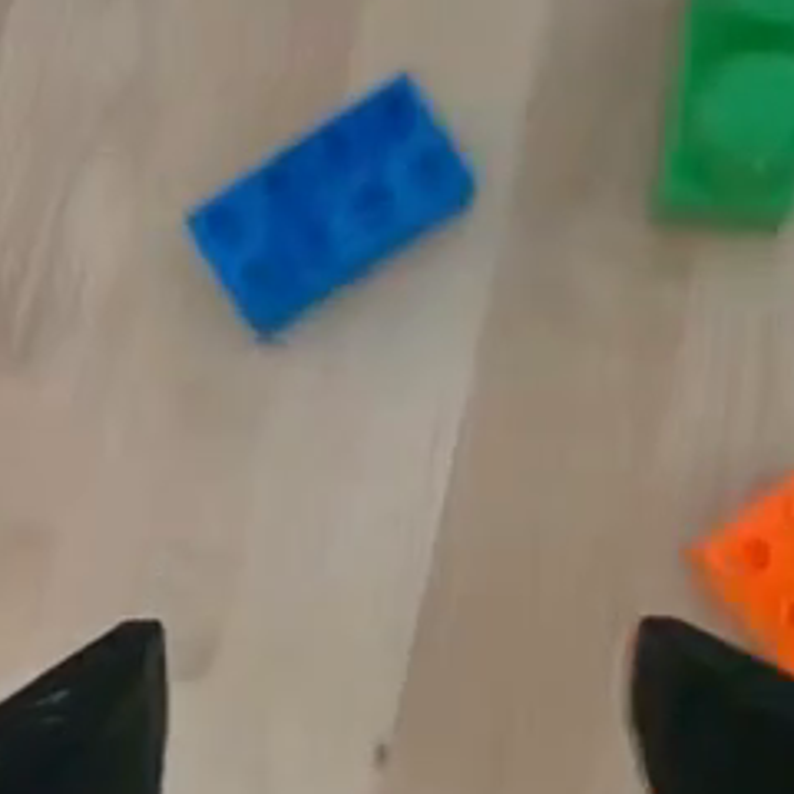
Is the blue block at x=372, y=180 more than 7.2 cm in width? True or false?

false

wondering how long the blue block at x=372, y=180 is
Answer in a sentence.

The overall length of the blue block at x=372, y=180 works out to 6.1 cm.

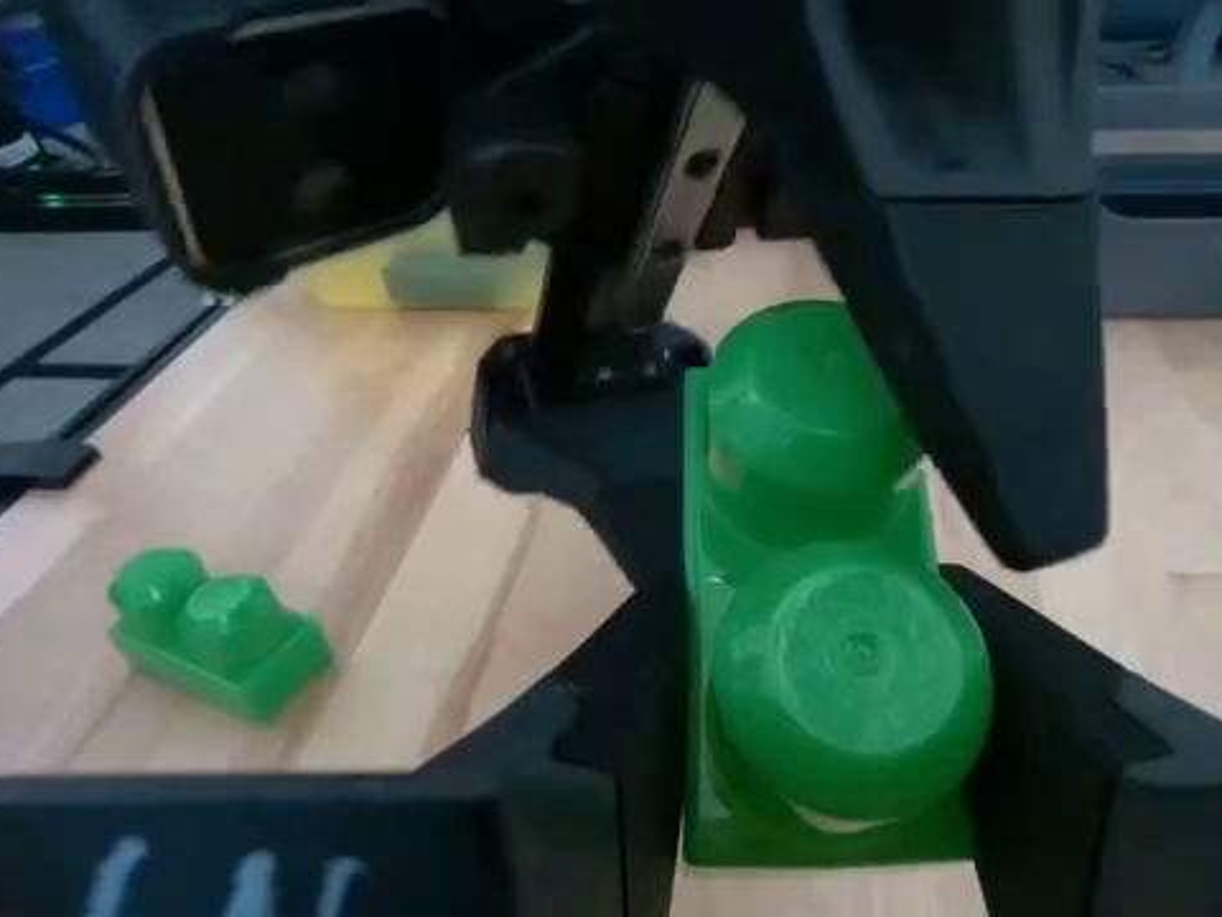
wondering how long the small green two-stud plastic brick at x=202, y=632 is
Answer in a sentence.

The overall length of the small green two-stud plastic brick at x=202, y=632 works out to 6.6 cm.

